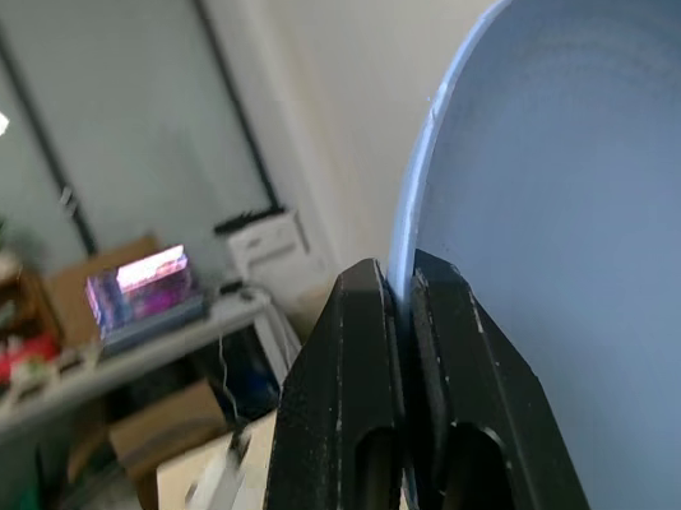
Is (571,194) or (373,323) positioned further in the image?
(571,194)

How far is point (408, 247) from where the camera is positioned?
8.3cm

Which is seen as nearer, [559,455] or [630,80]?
[559,455]

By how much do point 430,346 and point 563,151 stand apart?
0.092 meters

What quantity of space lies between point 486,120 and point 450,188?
0.77 inches

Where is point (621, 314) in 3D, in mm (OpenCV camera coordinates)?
(81, 17, 144)

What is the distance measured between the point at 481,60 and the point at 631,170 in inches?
2.86

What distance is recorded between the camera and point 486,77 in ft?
0.378

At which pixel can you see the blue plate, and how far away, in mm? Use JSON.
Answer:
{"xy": [592, 193], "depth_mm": 142}

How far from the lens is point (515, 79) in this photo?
0.402 feet

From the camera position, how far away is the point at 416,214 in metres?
0.084

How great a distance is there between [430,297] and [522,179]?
68 mm

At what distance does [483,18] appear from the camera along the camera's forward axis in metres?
0.103

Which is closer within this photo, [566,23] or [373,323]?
[373,323]

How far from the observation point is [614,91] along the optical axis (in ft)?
0.476

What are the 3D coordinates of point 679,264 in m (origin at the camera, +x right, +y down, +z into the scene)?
(0.108, 0.003, 0.159)

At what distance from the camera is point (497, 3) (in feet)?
0.349

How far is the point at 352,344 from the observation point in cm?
6.8
